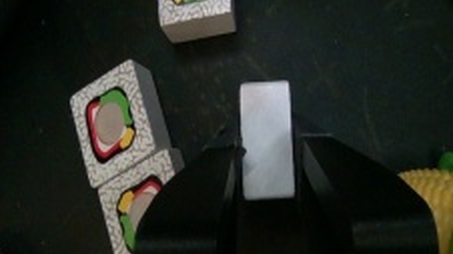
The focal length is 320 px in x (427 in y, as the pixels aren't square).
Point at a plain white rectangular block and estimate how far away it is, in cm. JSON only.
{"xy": [265, 107], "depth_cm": 13.2}
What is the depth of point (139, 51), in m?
0.18
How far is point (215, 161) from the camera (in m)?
0.10
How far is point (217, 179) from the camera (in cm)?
9.5
